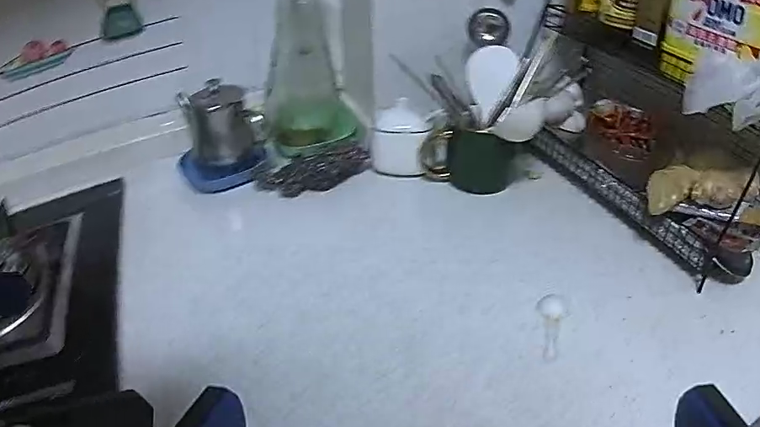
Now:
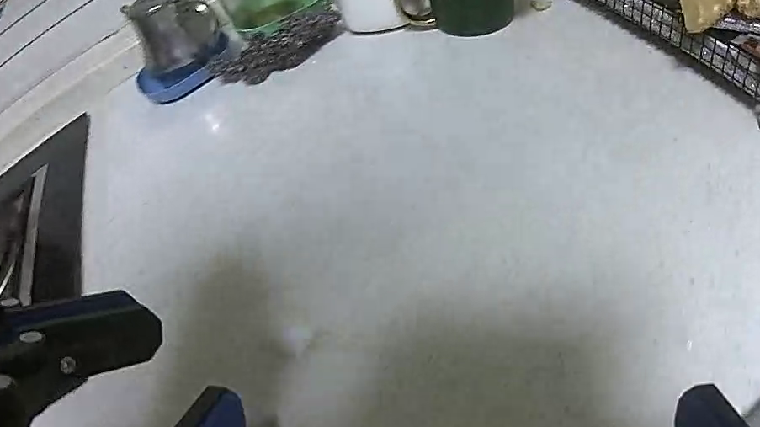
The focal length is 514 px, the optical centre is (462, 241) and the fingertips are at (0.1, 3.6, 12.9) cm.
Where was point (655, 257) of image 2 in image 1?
[605, 379]
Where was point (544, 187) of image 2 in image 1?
[521, 318]
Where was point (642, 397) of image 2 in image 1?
out of view
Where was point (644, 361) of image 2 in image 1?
out of view
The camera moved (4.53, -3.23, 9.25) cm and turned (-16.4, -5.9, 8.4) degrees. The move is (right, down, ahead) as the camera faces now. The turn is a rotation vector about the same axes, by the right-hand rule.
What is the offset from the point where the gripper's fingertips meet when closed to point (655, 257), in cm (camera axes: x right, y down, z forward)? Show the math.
Match in image 1: (605, 379)
Lens distortion: too large to triangulate
Estimated depth ≈ 29.6 cm
Right of the camera ≈ 11.7 cm
Down from the camera ≈ 0.9 cm
Offset = (right, down, depth) − fingertips = (11.7, 0.9, 29.6) − (0.1, 3.6, 12.9) = (11.6, -2.7, 16.7) cm
Between the fingers? no
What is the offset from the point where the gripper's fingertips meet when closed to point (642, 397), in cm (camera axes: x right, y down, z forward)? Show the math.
Match in image 1: out of view, so can't triangulate
Estimated depth ≈ 24.6 cm
Right of the camera ≈ 9.3 cm
Down from the camera ≈ 8.1 cm
Offset = (right, down, depth) − fingertips = (9.3, 8.1, 24.6) − (0.1, 3.6, 12.9) = (9.2, 4.5, 11.7) cm
Between the fingers? no
